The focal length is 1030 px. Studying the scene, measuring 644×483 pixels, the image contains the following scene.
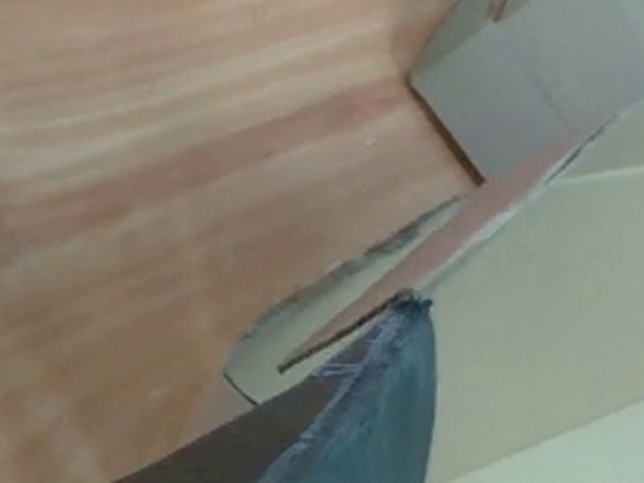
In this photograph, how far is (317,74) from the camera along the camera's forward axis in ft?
1.38

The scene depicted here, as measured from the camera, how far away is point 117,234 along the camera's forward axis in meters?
0.37

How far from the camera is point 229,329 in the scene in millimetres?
383

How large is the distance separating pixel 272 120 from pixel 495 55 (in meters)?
0.12

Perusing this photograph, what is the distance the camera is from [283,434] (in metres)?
0.10

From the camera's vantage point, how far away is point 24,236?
36.1 cm

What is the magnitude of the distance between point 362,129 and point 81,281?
12.3 centimetres

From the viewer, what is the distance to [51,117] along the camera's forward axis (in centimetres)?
37.3

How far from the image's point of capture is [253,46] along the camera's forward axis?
41.0cm

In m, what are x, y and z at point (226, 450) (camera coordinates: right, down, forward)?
(-0.008, 0.018, 0.095)

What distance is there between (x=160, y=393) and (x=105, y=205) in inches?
2.58

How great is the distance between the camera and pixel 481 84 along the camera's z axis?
1.489 ft

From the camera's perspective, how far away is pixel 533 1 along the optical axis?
47.9 centimetres

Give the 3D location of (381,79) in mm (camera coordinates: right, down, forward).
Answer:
(25, -67, 433)

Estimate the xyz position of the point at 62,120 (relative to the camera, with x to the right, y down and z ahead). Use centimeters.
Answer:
(-8.2, -4.1, 37.4)
